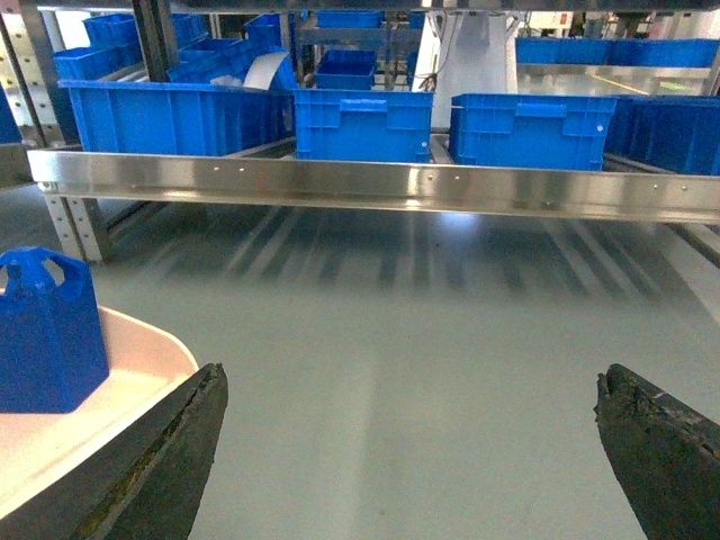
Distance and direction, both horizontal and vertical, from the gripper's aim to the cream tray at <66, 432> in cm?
left by 15.9 cm, down by 10.9 cm
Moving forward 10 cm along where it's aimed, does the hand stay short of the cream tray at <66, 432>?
nope
